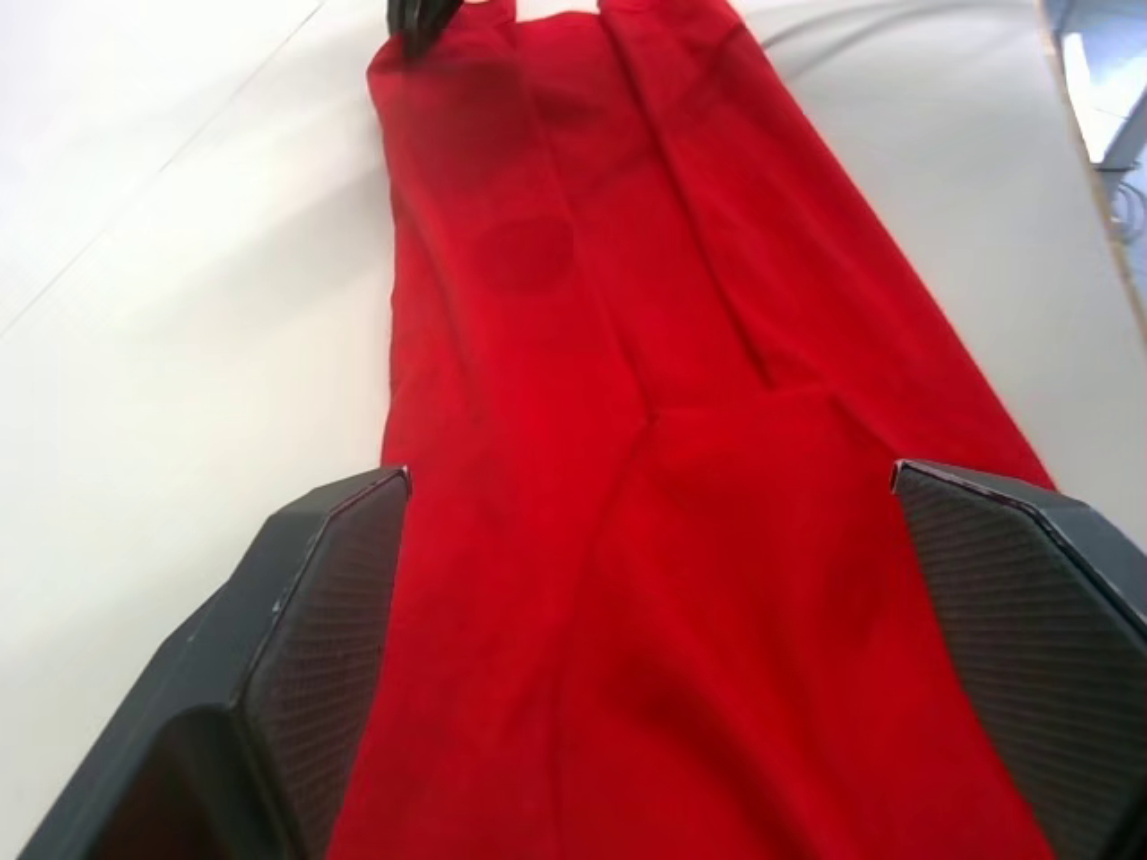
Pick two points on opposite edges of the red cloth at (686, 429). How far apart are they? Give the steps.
Actual size ≈ 17.1 cm
Edges: (388, 429), (1015, 429)
Size in pixels = 1015 − 388 = 627 px
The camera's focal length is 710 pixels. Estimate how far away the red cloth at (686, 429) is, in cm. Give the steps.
Depth = focal length × actual size ÷ size in pixels = 710 × 17.1 ÷ 627 = 19.4 cm
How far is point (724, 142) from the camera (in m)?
0.27
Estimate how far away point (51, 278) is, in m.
0.28
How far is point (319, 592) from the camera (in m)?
0.07
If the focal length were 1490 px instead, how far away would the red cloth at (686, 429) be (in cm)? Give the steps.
Depth = focal length × actual size ÷ size in pixels = 1490 × 17.1 ÷ 627 = 40.6 cm
